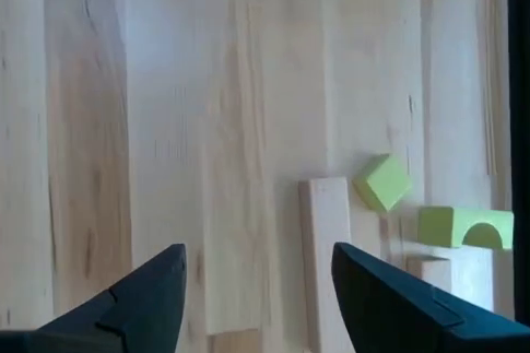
[request] Which side of the frame, right or left, is free of the green block near [381, 181]?
[reply] Left
[request] If horizontal pixel positions are counted from the image's right edge, is the green block near [381, 181]'s value larger or smaller than the gripper's?
[reply] Smaller
